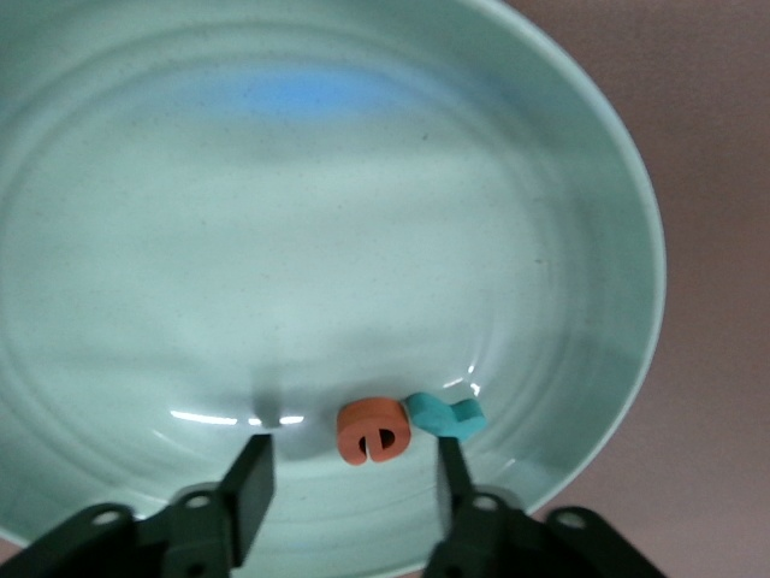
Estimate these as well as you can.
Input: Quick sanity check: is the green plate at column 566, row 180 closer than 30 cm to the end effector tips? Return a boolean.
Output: True
